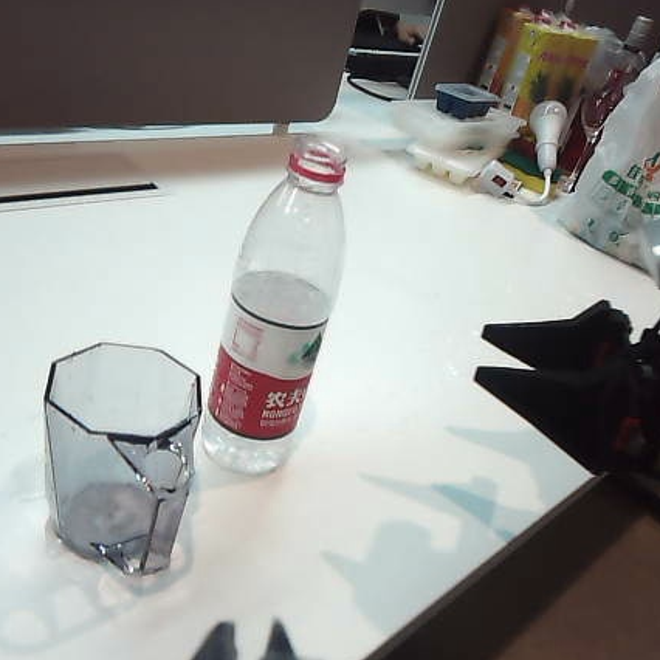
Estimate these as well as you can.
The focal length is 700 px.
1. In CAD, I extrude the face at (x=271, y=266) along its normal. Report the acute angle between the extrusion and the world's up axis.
about 81 deg
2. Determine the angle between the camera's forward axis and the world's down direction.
about 59 deg
